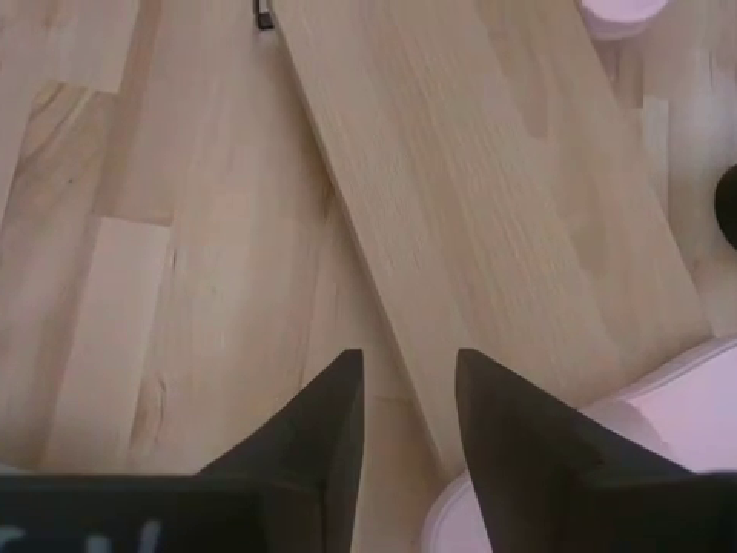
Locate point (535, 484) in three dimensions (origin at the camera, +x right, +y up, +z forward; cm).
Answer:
(2.3, -2.9, 6.8)

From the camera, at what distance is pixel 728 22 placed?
414 mm

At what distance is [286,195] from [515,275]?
15.0 cm

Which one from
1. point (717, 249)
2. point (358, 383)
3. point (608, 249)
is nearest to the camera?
point (358, 383)

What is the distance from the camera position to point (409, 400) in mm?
315

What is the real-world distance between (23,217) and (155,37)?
0.139 m

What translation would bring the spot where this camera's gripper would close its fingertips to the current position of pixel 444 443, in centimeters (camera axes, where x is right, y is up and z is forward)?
(3.0, -7.0, 15.6)

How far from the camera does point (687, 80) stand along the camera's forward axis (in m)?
0.396

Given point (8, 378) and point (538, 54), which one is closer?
point (8, 378)

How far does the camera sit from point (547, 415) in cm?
7.3

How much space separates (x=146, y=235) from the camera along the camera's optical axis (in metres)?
0.299

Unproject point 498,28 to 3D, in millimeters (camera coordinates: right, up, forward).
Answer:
(80, 154, 307)

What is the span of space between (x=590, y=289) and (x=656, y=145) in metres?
0.167

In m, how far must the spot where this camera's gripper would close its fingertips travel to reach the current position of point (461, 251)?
0.179

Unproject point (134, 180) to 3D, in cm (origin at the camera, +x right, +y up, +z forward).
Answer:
(-14.3, 5.9, 30.3)

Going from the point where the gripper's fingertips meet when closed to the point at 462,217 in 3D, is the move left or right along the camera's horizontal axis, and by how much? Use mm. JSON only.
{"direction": "right", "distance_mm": 43}

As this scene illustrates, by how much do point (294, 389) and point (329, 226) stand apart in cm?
10.5

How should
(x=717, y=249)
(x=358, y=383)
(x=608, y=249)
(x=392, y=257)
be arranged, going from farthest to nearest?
1. (x=717, y=249)
2. (x=608, y=249)
3. (x=392, y=257)
4. (x=358, y=383)

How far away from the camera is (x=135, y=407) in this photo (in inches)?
11.18

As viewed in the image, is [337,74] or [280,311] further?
[280,311]

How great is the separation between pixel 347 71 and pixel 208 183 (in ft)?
0.361

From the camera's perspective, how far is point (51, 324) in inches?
11.10

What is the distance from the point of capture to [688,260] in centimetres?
37.1

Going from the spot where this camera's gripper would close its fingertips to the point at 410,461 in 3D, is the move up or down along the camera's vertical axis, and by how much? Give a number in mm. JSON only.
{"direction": "down", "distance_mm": 96}

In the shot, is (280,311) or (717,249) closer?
(280,311)

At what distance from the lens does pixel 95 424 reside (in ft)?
0.914

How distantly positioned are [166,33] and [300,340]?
0.216 metres
